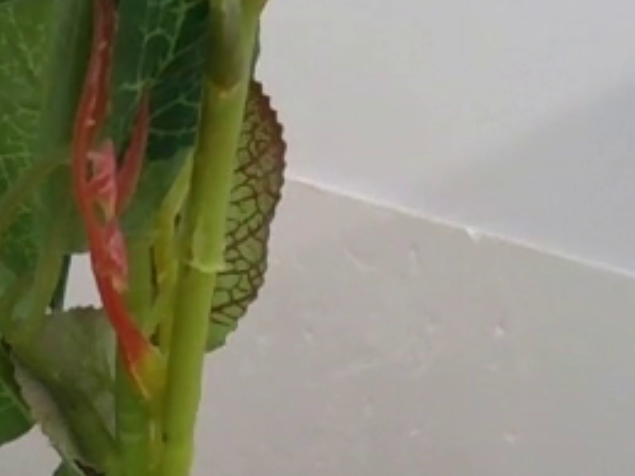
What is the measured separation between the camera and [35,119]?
0.378 ft

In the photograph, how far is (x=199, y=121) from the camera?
4.44 inches

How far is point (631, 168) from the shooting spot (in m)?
0.614

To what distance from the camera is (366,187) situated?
0.591 metres

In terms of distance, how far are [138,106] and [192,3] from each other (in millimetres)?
11

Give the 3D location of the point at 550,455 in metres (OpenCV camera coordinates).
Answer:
(0.136, 0.129, 0.641)

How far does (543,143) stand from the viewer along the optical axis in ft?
1.977

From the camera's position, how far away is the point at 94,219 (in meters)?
0.109

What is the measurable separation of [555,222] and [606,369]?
0.094m

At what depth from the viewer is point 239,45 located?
0.110 meters

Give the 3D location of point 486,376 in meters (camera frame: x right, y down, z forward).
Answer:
(0.095, 0.081, 0.624)

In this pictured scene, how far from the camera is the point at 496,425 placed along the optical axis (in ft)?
2.071

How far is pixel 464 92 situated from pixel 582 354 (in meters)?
0.167

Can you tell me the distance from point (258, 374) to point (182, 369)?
19.24 inches

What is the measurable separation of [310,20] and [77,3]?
467 mm

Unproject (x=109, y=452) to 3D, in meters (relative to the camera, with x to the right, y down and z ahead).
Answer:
(-0.024, 0.024, 0.117)

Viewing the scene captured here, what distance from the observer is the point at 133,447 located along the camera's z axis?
116 mm

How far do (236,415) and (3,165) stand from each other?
49.8 cm
